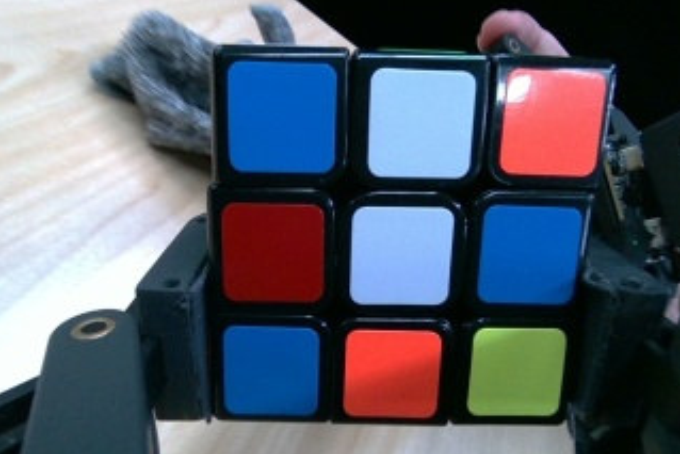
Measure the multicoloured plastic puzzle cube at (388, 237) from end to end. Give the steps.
Real span ≈ 6.2 cm
Edge pixels: (209, 230), (586, 246)
Span in the image = √((586 - 209)² + (246 - 230)²) = 377 px
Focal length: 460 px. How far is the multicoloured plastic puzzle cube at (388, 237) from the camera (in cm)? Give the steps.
Distance from the camera = focal length · real span / span in the image = 460 · 6.2 / 377 = 7.6 cm
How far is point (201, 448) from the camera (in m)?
0.156
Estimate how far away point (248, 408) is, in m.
0.084
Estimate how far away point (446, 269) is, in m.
0.077
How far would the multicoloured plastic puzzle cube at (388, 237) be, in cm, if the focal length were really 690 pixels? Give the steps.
Distance from the camera = focal length · real span / span in the image = 690 · 6.2 / 377 = 11.3 cm
